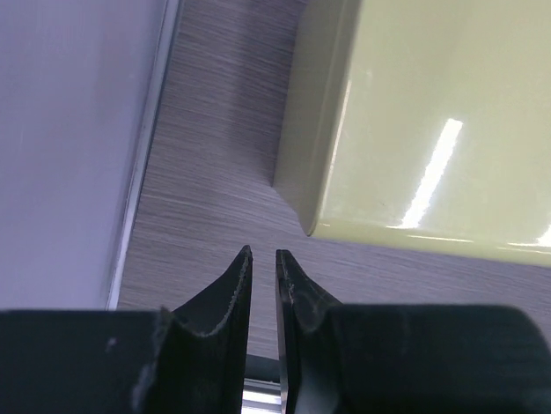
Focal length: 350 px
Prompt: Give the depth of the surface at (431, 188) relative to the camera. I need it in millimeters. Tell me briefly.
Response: The distance from the camera to the surface at (431, 188) is 145mm.

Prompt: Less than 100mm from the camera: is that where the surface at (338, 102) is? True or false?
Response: False

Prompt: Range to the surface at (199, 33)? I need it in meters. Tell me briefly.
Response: In this image, the depth of the surface at (199, 33) is roughly 0.300m.

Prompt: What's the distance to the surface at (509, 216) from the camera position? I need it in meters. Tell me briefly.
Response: Seen from the camera, the surface at (509, 216) lies at a depth of 0.152m.

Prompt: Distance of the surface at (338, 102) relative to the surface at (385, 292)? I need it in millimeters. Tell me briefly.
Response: The distance separating the surface at (385, 292) and the surface at (338, 102) is roughly 270mm.

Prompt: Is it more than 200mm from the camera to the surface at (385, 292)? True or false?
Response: True

